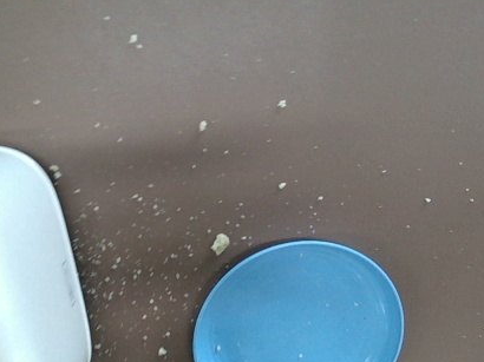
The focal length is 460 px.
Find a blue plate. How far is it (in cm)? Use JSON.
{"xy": [300, 323], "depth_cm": 43.8}
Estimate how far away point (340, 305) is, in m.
0.433
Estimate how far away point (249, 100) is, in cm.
37.8
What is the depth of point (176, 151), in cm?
38.7
